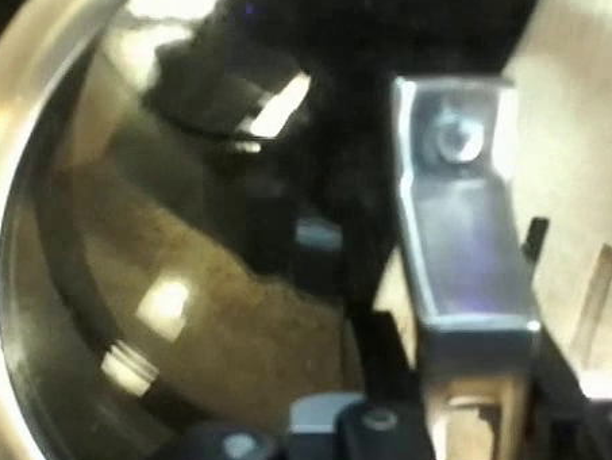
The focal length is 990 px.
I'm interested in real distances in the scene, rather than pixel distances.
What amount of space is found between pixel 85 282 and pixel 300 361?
49 mm

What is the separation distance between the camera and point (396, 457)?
0.12m

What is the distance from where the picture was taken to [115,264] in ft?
0.67

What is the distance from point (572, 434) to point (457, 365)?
0.02 meters

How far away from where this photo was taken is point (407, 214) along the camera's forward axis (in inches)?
6.06

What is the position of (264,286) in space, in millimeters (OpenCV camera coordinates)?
(-9, 12, 208)

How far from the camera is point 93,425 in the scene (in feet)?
0.67

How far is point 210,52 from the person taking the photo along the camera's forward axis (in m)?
0.19

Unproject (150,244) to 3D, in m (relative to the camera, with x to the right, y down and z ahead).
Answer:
(-0.032, 0.003, 0.203)

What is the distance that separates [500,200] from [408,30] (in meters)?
0.05

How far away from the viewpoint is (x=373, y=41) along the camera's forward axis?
187mm

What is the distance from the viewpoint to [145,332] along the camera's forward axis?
0.21m

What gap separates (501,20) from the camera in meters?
0.18

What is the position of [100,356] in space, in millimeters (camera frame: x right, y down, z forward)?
(-44, 27, 208)

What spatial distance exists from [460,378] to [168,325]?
8.3 cm

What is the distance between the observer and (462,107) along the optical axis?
15.6 cm
